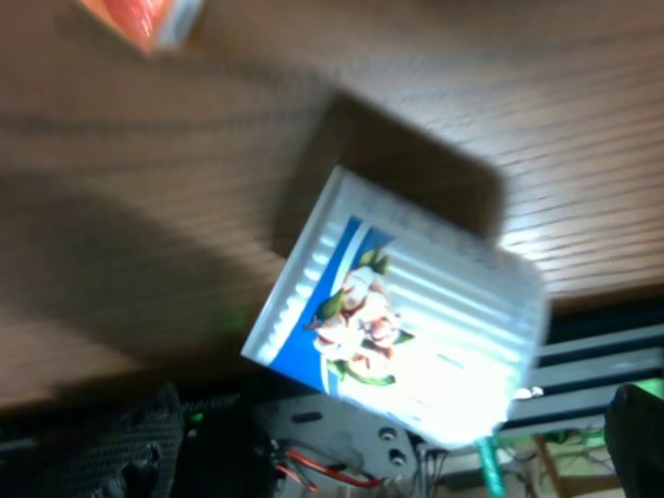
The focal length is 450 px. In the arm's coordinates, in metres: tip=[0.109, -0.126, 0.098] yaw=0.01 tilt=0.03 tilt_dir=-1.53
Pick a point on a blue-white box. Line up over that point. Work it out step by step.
Blue-white box: at (400, 332)
Going straight down, the gripper lands at: (386, 290)
Gap right in the picture ≈ 0.005 m
Gap up in the picture ≈ -0.013 m
Picture right, in the arm's axes = (cos(yaw), sin(yaw)) = (cos(0.01), sin(0.01)) = (1.000, 0.010)
Picture up, in the arm's axes = (-sin(yaw), cos(yaw)) = (-0.010, 1.000)
Move = gap right × picture right + gap up × picture up = 0.005 × (1.000, 0.010) + (-0.013) × (-0.010, 1.000) = (0.005, -0.013) m
Target = tip + move = (0.109, -0.126) + (0.005, -0.013) = (0.114, -0.139) m
Length of the move = √(0.005² + (-0.013)²) = 0.014 m
Already lined up (within 0.02 m)? 0.014 < 0.02, so yes
